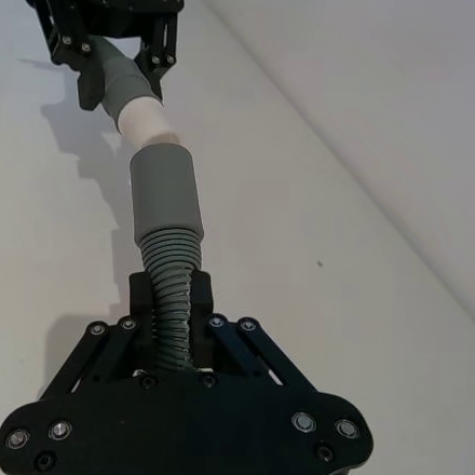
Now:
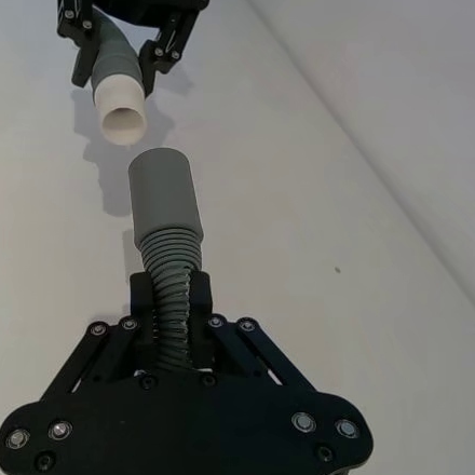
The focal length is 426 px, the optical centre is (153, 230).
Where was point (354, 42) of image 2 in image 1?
[311, 38]
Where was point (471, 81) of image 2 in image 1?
[423, 72]
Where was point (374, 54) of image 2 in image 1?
[330, 49]
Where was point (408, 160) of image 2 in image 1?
[371, 150]
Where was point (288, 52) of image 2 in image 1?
[247, 50]
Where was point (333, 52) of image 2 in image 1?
[290, 48]
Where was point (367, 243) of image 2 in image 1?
[341, 233]
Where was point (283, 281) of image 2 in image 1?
[269, 277]
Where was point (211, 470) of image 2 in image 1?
on the gripper
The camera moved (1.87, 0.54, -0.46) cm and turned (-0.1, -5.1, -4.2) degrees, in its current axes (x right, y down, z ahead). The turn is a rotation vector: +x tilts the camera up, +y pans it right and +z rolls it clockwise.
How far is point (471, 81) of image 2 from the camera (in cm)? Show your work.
In image 1: (423, 72)
Lens distortion: too large to triangulate
Depth ≈ 44.3 cm
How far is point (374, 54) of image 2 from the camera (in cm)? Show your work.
In image 1: (330, 49)
Lens distortion: small
With the camera's turn undone = (330, 49) rotated by (0.1, 5.1, 4.2) degrees = (390, 56)
Disparity in x = 390 - 374 = 16 px
Pixels from centre = 390 - 153 = 237 px
Depth = (focal length * move right - pixels from centre * move ahead) / disparity = (426 * 1.87 - 237 * (-0.46)) / 16 = (796.62 - (-109.02)) / 16 = 905.64 / 16 = 56.6 cm
